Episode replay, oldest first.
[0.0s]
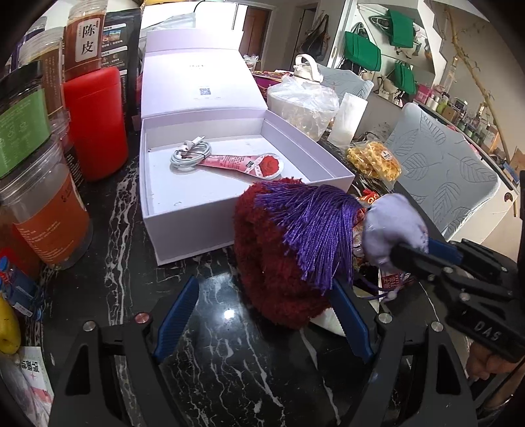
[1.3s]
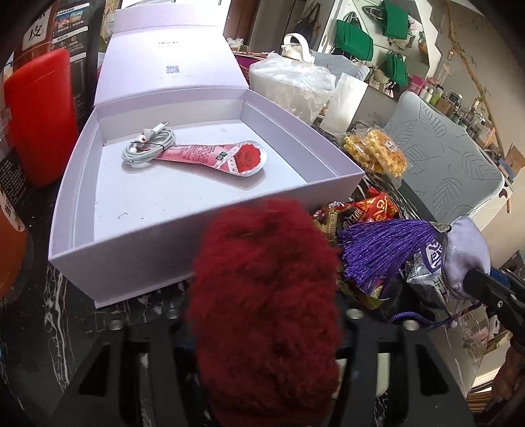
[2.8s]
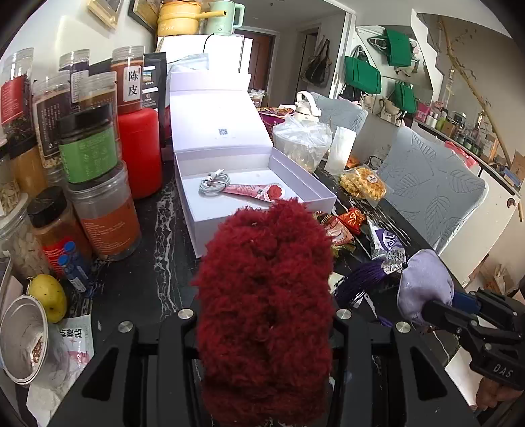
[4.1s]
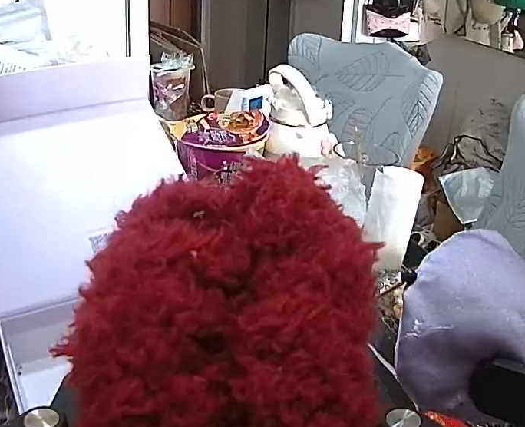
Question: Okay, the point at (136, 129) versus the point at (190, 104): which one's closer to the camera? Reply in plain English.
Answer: Pretty sure it's the point at (136, 129).

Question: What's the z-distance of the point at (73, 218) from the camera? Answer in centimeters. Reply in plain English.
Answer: Roughly 41.5 centimeters from the viewpoint.

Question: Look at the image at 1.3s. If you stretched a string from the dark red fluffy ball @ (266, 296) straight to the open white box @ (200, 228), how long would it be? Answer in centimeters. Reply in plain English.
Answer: It comes to 4.7 centimeters.

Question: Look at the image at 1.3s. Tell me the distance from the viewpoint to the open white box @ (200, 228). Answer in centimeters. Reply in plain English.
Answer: Its depth is about 9.5 centimeters.

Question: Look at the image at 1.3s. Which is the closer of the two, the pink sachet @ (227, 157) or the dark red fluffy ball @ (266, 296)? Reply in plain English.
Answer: The dark red fluffy ball, it seems.

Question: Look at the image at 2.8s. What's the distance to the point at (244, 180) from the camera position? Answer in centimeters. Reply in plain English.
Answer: The depth is 42.1 centimeters.

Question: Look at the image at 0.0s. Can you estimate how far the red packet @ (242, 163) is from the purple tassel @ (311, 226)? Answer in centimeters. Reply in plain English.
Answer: Best guess: 18.6 centimeters.

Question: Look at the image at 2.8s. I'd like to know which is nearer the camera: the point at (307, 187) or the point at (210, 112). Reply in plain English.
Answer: That would be the point at (307, 187).

